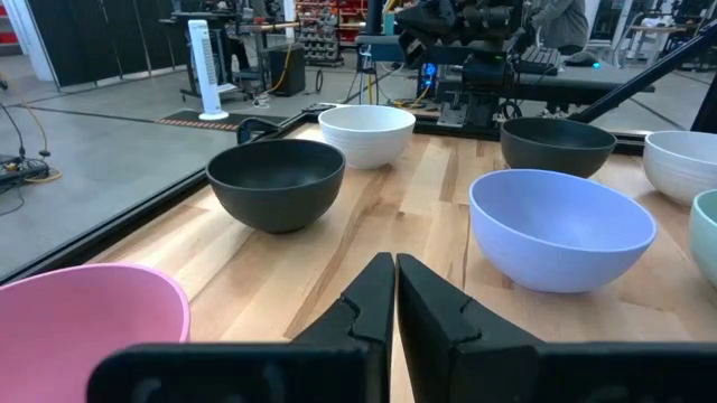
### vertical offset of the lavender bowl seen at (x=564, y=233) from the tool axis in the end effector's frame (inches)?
Down: 3.5 inches.

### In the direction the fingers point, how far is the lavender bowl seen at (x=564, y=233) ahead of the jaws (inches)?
8.9 inches.

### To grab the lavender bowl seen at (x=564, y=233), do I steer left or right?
Right.

